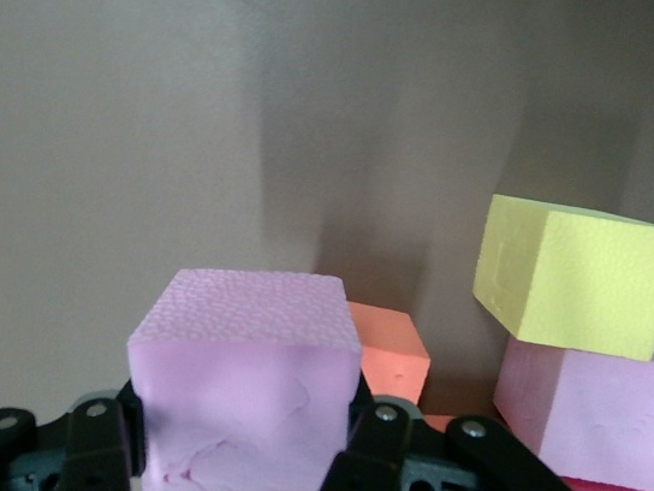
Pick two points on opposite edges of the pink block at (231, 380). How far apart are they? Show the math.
Actual size ≈ 5.7 cm
Opposite edges: (132, 380), (357, 380)
Apparent size = 357 - 132 = 225 px
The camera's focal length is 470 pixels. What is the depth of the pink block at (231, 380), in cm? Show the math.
Depth = focal length * actual size / apparent size = 470 * 5.7 / 225 = 11.9 cm
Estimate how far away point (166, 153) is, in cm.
26.5
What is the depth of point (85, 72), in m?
0.26
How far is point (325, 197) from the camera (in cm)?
26.2
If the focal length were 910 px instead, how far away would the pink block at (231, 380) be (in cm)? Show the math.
Depth = focal length * actual size / apparent size = 910 * 5.7 / 225 = 23.1 cm
